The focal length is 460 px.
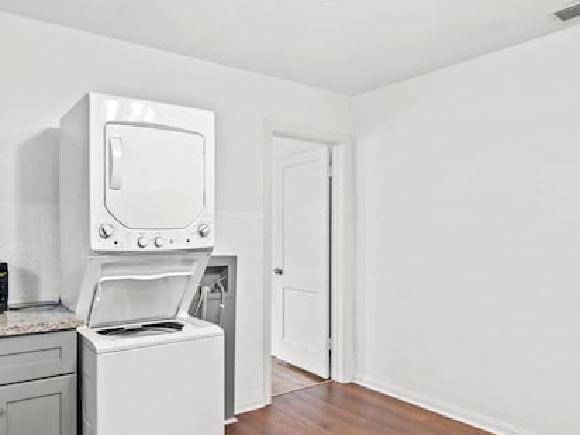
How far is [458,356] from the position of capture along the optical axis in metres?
3.38

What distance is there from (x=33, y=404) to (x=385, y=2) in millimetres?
2590

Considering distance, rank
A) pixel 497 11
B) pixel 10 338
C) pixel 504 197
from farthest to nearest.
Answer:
pixel 504 197 > pixel 497 11 > pixel 10 338

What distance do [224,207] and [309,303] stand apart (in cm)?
149

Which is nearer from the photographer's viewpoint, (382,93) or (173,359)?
(173,359)

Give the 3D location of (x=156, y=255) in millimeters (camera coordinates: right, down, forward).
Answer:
(-647, 184, 2170)

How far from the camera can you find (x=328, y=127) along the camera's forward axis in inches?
157

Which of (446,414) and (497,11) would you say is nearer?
(497,11)

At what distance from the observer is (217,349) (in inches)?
89.9

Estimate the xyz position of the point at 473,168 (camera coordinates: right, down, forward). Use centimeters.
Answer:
(127, -34, 334)

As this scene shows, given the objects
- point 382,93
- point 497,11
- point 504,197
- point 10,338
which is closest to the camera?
point 10,338

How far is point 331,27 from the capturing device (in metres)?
2.75

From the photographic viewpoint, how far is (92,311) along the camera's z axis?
7.14 feet

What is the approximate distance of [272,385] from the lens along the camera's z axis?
3952 mm

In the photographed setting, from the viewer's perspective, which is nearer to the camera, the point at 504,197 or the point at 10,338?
the point at 10,338

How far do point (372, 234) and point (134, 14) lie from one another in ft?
8.25

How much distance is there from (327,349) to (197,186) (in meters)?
2.41

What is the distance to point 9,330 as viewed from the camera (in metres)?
1.85

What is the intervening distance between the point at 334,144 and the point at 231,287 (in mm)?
1666

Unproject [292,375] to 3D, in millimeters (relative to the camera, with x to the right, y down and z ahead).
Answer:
(9, 1459, 4227)

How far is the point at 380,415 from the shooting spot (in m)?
3.36

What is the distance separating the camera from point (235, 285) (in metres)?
3.29

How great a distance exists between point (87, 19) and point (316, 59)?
1506 mm
